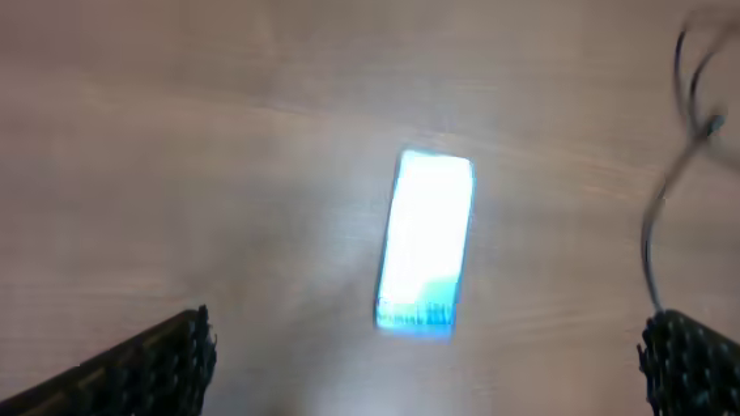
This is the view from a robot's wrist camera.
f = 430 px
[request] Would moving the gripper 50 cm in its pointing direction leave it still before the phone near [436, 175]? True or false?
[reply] False.
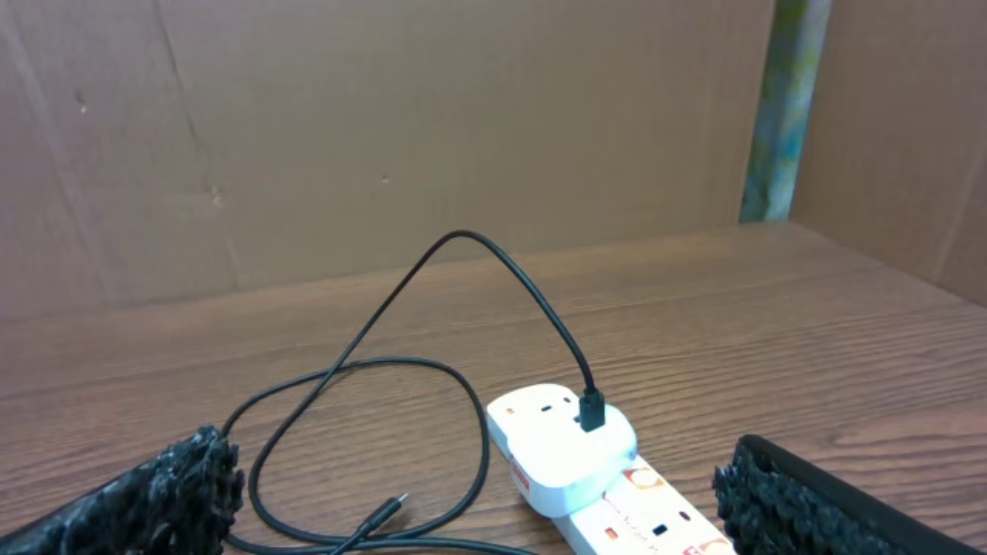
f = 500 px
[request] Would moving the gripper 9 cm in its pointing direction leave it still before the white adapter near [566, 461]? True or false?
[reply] True.
